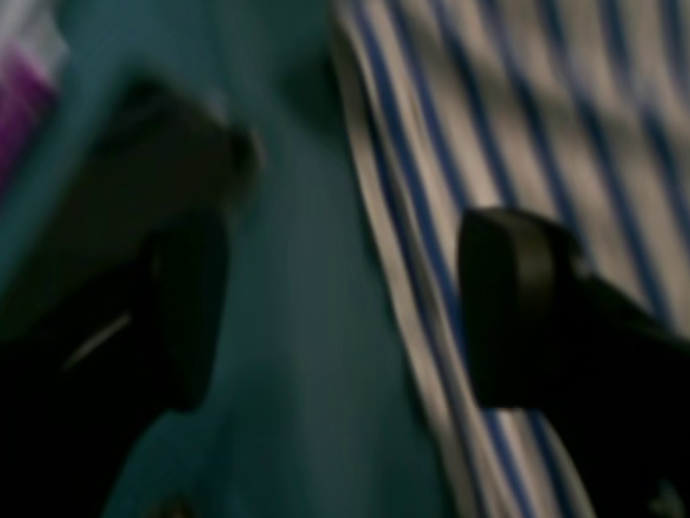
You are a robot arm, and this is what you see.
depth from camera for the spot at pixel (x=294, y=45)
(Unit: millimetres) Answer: Approx. 198 millimetres.
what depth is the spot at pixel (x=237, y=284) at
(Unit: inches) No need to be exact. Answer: Approx. 8 inches.
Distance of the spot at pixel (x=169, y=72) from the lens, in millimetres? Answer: Approx. 211 millimetres.
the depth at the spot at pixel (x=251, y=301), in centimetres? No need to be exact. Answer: Approx. 19 centimetres.
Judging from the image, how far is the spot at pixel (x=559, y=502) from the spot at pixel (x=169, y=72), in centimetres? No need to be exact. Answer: Approx. 23 centimetres.
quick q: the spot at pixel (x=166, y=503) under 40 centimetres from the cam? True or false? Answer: True.
